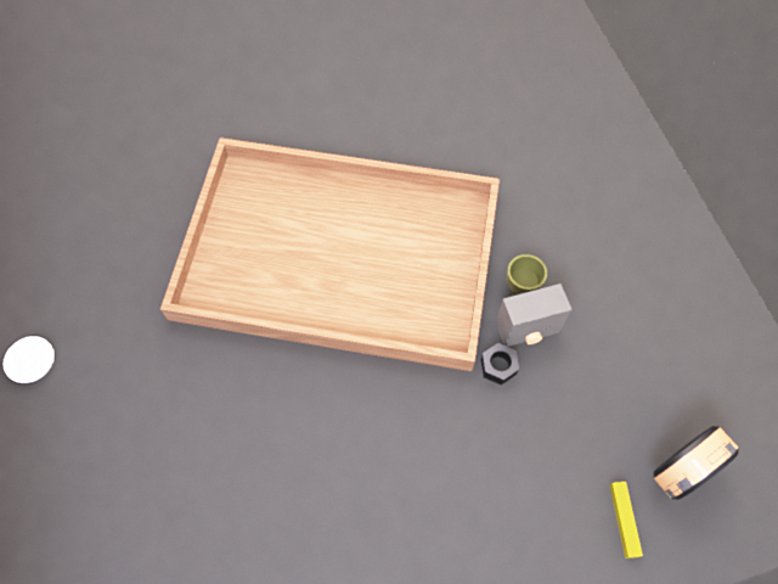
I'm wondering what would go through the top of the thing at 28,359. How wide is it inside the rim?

5.1 centimetres.

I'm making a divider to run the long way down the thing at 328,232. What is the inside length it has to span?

34.8 centimetres.

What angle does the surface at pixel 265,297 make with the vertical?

90°.

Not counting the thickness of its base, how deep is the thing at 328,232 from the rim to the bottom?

2.3 centimetres.

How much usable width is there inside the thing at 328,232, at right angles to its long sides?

23.1 centimetres.

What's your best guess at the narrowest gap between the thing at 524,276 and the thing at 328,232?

2.4 centimetres.

